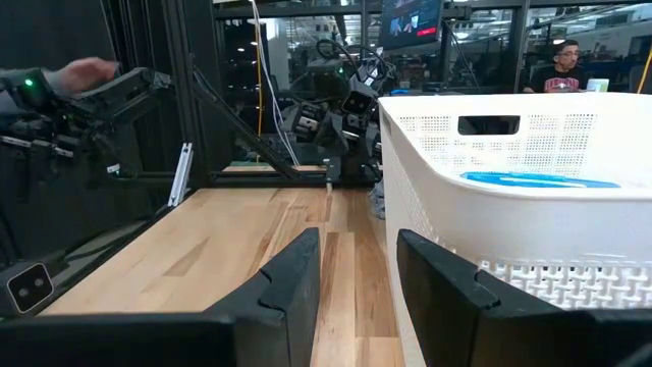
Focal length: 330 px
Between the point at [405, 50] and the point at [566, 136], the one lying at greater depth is the point at [405, 50].
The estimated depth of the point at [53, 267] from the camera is 16 in.
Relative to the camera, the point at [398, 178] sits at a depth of 9 in.
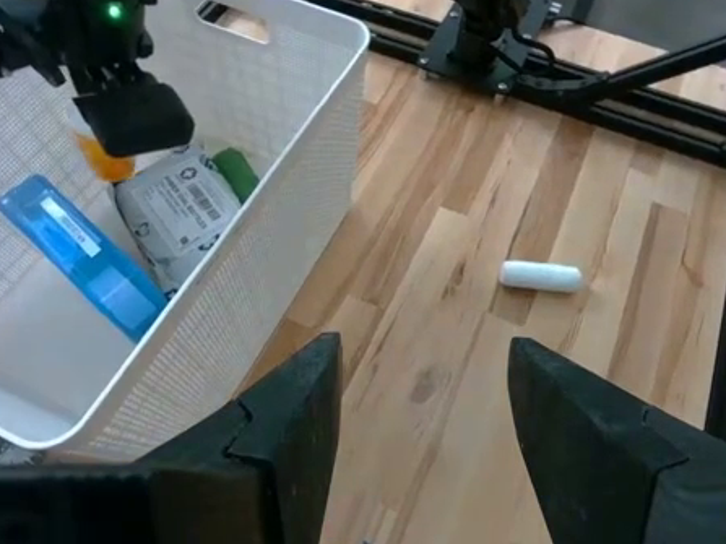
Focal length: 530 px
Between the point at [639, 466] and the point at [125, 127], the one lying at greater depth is the point at [125, 127].
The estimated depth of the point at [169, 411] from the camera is 15 in.
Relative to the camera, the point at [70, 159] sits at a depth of 22 in.
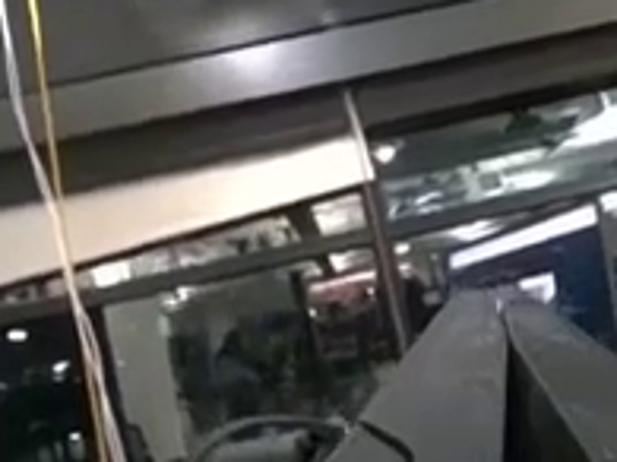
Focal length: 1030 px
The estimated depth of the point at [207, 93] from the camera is 143 in.
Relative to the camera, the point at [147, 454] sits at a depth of 149 in.
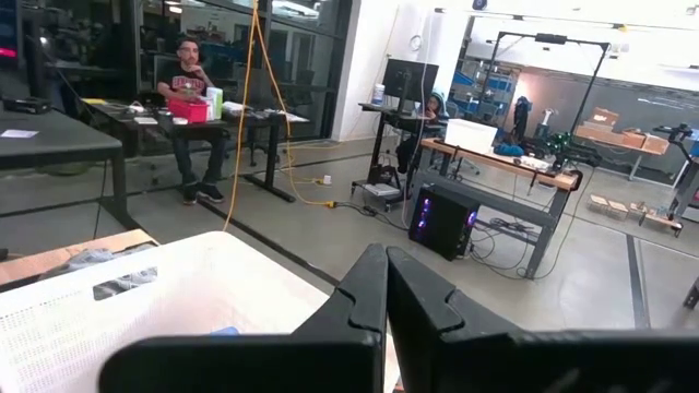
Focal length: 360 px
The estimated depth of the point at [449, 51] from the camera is 188 in.
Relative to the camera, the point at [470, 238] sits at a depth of 124 in.
